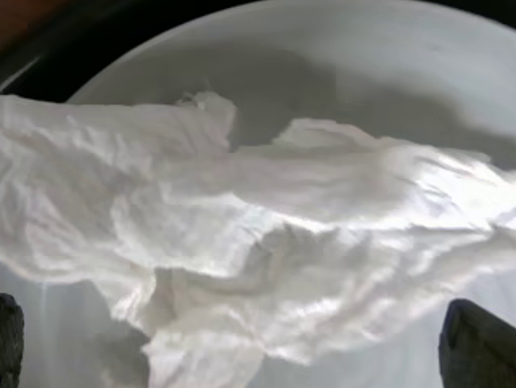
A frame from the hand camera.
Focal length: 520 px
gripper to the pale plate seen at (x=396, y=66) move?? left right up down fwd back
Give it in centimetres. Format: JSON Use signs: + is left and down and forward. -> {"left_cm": -3.8, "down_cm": -3.6, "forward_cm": 4.1}
